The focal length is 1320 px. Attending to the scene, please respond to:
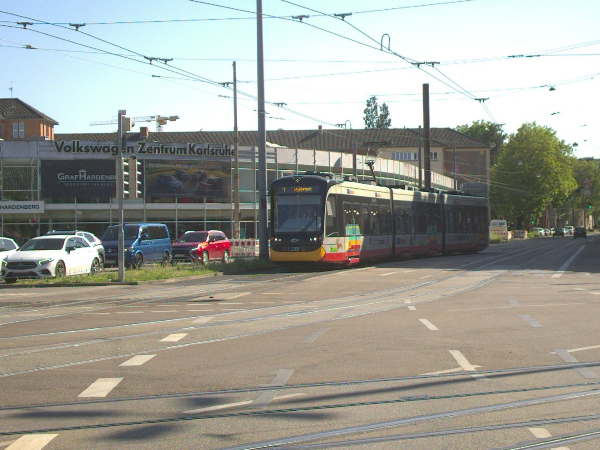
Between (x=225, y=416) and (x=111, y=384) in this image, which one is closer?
(x=225, y=416)

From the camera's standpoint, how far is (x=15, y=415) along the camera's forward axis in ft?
34.4

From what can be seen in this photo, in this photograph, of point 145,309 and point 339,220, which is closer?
point 145,309

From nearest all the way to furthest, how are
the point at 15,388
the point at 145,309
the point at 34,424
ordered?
the point at 34,424 → the point at 15,388 → the point at 145,309

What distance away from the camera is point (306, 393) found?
11.8m

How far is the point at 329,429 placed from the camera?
32.0 ft

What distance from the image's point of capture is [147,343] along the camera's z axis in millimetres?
17074

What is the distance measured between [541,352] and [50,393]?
5.94 m

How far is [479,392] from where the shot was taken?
11.9 m

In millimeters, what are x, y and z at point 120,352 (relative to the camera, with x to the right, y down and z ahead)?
(-2171, 1532, 15967)

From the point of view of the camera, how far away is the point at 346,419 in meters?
10.2

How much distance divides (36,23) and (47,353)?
12.6 meters

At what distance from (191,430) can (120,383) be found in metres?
3.04

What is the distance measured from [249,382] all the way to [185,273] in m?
26.7

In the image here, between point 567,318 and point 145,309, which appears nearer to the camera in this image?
point 567,318

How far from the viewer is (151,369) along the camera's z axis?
44.2 feet

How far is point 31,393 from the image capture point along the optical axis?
1195cm

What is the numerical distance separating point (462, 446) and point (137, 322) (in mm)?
12821

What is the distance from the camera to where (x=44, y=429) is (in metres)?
9.84

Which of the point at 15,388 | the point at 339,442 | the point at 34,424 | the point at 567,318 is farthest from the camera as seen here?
the point at 567,318

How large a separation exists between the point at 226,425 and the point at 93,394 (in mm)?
2512

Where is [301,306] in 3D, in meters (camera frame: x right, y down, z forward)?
(0.02, 1.53, 24.79)

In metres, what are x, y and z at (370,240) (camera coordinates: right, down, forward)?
(2.69, 0.57, 50.62)
